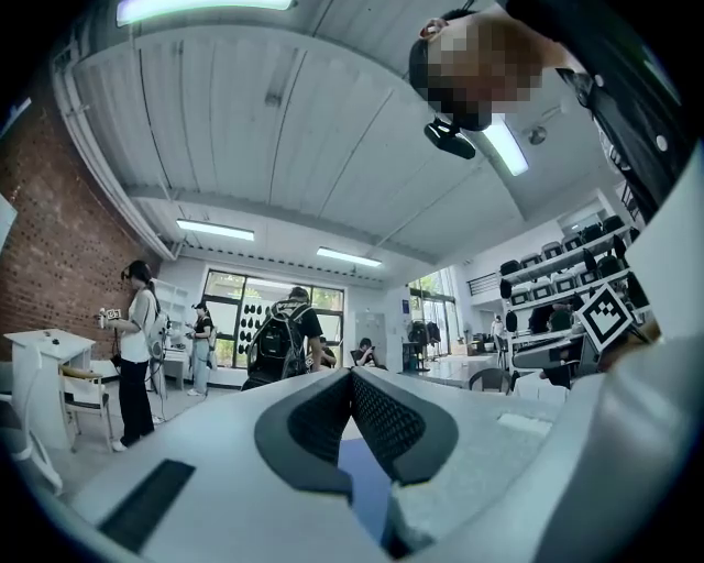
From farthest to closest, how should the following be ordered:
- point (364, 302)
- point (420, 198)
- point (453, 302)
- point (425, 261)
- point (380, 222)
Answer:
point (453, 302)
point (364, 302)
point (425, 261)
point (380, 222)
point (420, 198)

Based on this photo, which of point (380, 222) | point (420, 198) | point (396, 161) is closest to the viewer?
point (396, 161)

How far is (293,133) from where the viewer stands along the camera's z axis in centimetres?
129.7

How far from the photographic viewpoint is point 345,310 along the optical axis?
4977 mm

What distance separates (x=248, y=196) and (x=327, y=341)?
13.264ft

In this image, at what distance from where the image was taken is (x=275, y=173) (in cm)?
173.8

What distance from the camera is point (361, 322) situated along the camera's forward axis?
4394mm

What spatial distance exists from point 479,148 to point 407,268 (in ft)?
11.711

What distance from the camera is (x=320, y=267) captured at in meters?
4.569

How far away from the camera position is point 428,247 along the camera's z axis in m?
3.418

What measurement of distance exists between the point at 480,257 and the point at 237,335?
32.980 feet

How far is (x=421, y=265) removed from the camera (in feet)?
13.679

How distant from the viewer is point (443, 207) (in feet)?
7.385

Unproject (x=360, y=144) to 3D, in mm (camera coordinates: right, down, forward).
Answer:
(70, -1471, 1452)

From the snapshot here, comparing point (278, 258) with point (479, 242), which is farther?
point (278, 258)

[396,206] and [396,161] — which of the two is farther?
[396,206]

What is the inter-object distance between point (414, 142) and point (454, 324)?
717.0cm

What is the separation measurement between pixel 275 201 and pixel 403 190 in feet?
6.029

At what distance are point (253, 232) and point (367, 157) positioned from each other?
1.962 m

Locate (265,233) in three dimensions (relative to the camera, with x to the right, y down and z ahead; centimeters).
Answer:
(-172.6, -98.6, 297.2)

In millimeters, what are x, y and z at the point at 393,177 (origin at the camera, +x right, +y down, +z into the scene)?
(494, -1328, 1841)

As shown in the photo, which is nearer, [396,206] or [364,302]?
[396,206]

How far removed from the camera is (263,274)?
4176mm
